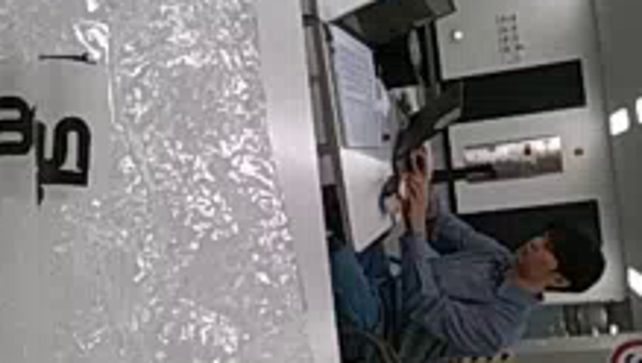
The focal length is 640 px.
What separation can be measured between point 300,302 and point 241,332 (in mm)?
61

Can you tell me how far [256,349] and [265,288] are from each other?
0.036 meters

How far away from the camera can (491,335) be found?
1.857m

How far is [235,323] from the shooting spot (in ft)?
1.125

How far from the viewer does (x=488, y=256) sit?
204.7cm

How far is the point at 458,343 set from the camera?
6.141 feet

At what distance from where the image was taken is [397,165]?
168.2 cm

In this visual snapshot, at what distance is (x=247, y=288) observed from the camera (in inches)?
14.10

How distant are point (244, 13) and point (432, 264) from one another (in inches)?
67.08

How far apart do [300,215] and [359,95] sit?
803 mm

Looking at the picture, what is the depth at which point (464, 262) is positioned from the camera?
202.3cm

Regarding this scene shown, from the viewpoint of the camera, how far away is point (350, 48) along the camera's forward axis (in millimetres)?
1337

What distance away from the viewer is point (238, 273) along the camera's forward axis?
1.160 ft

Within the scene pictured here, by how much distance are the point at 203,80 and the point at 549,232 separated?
69.05 inches

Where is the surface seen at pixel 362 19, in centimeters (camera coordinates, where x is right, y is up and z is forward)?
(8.2, 32.4, 126.8)

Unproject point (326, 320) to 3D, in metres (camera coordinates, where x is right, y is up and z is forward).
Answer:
(0.006, -0.143, 0.651)

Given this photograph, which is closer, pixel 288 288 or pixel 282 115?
pixel 288 288

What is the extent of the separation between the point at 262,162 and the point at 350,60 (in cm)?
97.2

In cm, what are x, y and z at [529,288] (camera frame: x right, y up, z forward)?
(64.0, -32.9, 192.2)
